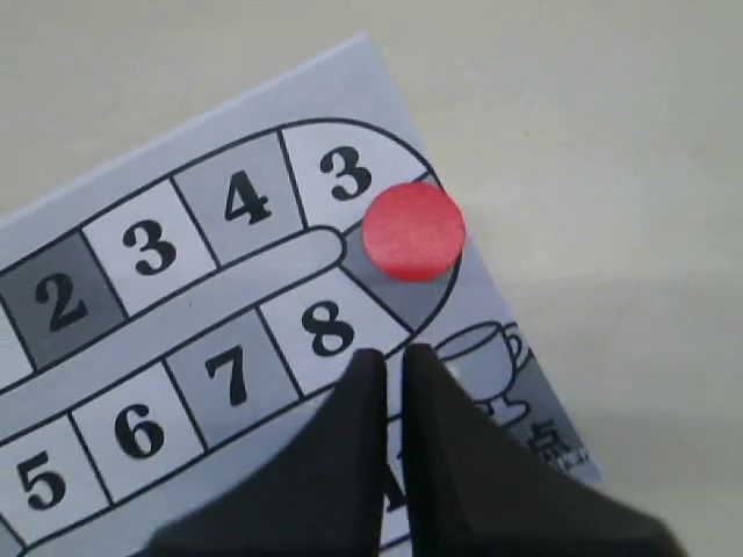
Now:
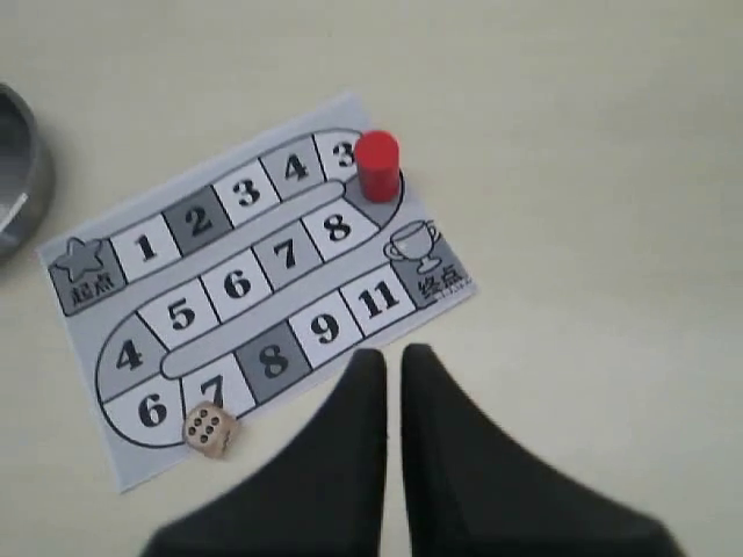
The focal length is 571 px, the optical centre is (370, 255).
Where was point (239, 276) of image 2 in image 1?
[142, 416]
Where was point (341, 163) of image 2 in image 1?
[337, 190]
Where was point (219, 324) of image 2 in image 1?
[111, 506]
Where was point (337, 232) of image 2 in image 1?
[327, 338]
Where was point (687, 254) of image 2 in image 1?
out of view
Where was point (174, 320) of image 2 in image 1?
[31, 492]
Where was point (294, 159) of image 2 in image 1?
[242, 182]
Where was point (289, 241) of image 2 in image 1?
[236, 352]
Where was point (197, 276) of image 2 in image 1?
[66, 411]
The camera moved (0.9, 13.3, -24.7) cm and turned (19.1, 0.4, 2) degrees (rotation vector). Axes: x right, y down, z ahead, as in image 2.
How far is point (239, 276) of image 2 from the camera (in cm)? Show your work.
Same point in image 1: (142, 416)
Lens distortion: small
With the camera's turn undone = (142, 416) rotated by (-19.1, -0.4, -2) degrees = (107, 664)
Shift in y = 664 - 276 = 388 px
Pixels from centre = 664 - 255 = 409 px
Depth = (focal length * move down - pixels from centre * move ahead) / shift = (571 * 13.3 - 409 * (-24.7)) / 388 = (7594.3 - (-10102.3)) / 388 = 17696.6 / 388 = 45.6 cm
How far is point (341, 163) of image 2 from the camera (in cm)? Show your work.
Same point in image 1: (337, 190)
Lens distortion: small
With the camera's turn undone = (337, 190) rotated by (-19.1, -0.4, -2) degrees = (333, 384)
Shift in y = 384 - 163 = 221 px
Pixels from centre = 384 - 255 = 129 px
Depth = (focal length * move down - pixels from centre * move ahead) / shift = (571 * 13.3 - 129 * (-24.7)) / 221 = (7594.3 - (-3186.3)) / 221 = 10780.6 / 221 = 48.8 cm
